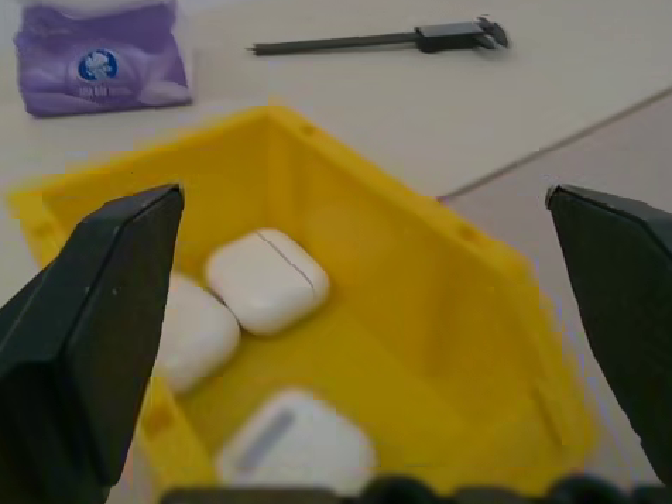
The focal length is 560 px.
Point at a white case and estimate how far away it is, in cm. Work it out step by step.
Location: (268, 278)
Opposite edges: (230, 309), (302, 248)
Size in the image = sqrt((302 - 230)^2 + (309 - 248)^2) = 94 px
True size: about 4.1 cm
Depth = focal length * true size / size in the image = 560 * 4.1 / 94 = 24.4 cm
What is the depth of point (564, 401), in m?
0.160
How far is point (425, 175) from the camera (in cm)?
32.7
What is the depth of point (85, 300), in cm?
6.4
